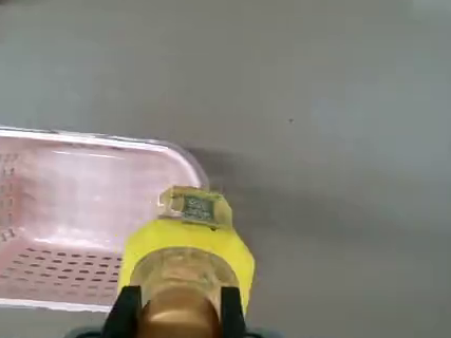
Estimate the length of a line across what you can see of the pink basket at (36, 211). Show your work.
True size ≈ 19.7 cm
Edges: (58, 308), (72, 133)
Size in pixels = √((72 − 58)² + (308 − 133)²) = 176 px
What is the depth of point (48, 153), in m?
0.599
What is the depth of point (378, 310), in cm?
66.1
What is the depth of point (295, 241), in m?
0.641
